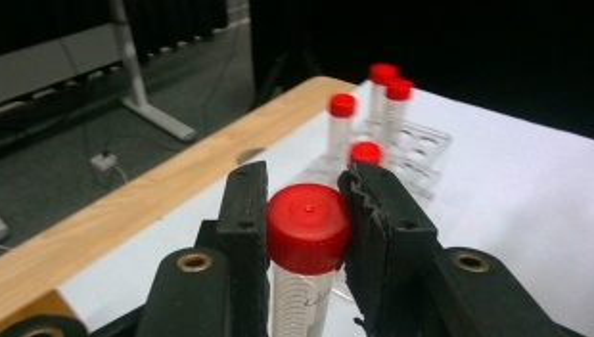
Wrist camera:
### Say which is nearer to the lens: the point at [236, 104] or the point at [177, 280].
the point at [177, 280]

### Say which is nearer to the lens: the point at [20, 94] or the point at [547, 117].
the point at [547, 117]

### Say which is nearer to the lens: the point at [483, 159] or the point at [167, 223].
the point at [167, 223]

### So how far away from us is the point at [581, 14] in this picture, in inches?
33.8 in

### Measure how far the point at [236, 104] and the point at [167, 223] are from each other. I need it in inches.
60.3 in

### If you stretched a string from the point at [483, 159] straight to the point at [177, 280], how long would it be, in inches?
18.5 in

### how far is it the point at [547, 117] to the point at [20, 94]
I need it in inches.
65.0 in

